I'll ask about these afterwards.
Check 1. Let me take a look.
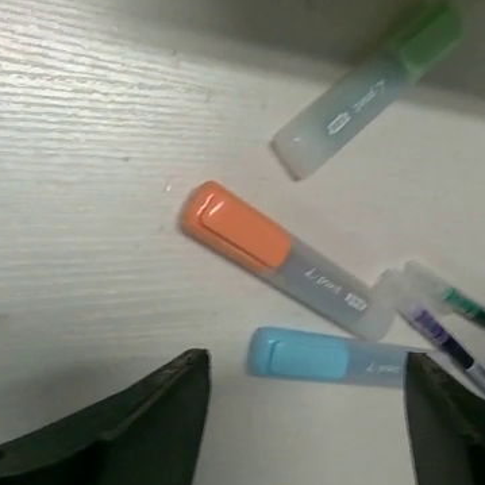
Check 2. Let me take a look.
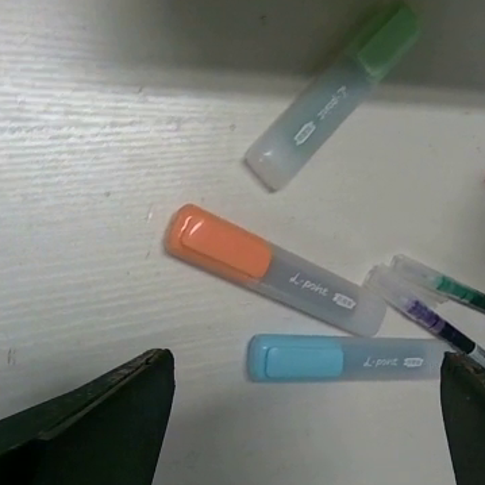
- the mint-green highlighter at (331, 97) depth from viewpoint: 0.254 m.
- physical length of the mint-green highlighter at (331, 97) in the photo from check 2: 0.117 m.
